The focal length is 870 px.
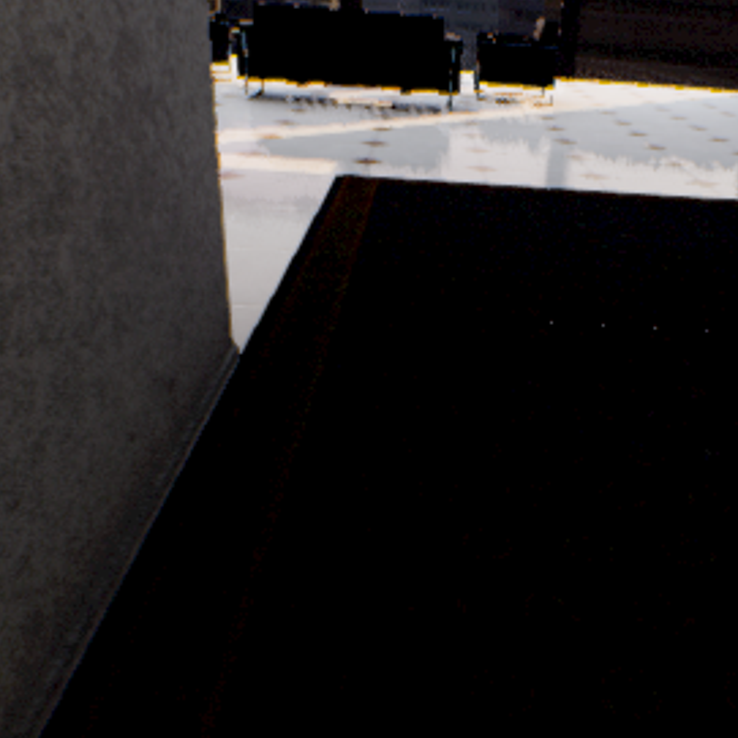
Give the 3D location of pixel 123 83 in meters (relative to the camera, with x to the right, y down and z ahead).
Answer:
(-0.43, -0.50, 1.74)

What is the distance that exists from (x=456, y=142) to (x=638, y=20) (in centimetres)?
6438

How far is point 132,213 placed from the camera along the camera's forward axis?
5.85 ft

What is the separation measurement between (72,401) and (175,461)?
1.89 feet

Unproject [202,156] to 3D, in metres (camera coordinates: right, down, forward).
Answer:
(-0.39, -0.50, 2.31)

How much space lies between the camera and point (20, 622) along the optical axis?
1.29 metres

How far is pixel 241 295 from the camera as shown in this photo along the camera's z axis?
3.33m

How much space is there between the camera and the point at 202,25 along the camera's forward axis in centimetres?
230

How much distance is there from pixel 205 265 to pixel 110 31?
0.75 meters

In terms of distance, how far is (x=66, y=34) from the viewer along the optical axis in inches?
58.3

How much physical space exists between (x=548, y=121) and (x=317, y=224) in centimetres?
484

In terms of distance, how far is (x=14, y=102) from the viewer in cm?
131

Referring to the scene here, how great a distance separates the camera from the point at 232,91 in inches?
362

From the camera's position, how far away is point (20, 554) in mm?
1297

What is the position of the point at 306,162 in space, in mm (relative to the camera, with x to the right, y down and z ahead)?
(-345, -1267, 5864)

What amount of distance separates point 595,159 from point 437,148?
117 centimetres

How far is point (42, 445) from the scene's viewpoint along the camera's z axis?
1.37 m
